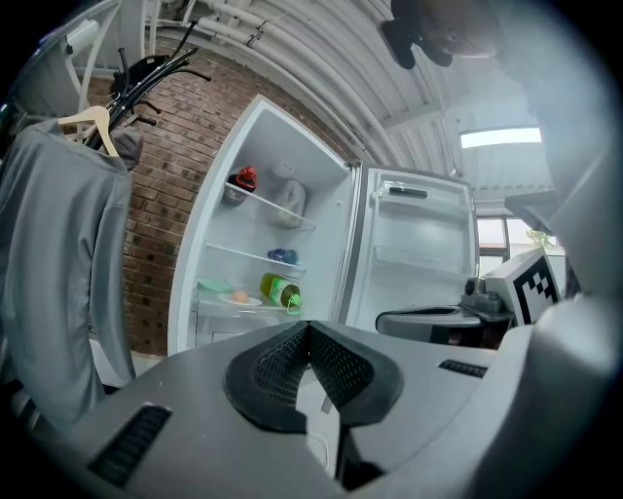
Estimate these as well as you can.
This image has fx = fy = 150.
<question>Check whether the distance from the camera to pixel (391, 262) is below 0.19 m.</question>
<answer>No.</answer>
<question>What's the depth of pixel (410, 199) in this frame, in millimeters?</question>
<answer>415 mm.</answer>
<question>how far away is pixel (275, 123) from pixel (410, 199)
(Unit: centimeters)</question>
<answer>50.3 cm.</answer>
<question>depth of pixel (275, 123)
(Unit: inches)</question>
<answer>15.0 in.</answer>
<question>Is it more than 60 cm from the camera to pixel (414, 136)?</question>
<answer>Yes.</answer>
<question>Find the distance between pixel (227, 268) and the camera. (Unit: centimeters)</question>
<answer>65.7 cm.</answer>
